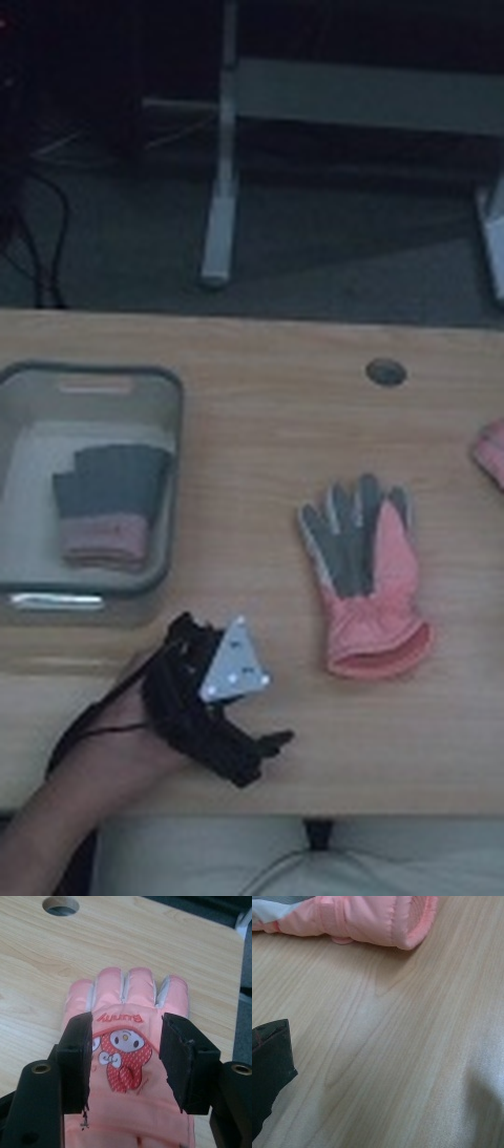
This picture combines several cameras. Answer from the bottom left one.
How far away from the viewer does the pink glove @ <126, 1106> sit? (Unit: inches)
Roughly 5.3 inches
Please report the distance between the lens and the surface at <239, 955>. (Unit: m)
Roughly 0.312 meters
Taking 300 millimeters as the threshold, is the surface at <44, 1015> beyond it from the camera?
No
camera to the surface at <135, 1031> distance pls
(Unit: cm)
Roughly 16.3 centimeters
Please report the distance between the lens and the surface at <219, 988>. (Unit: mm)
Roughly 273 millimeters
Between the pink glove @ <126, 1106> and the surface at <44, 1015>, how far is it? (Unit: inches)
Roughly 4.8 inches
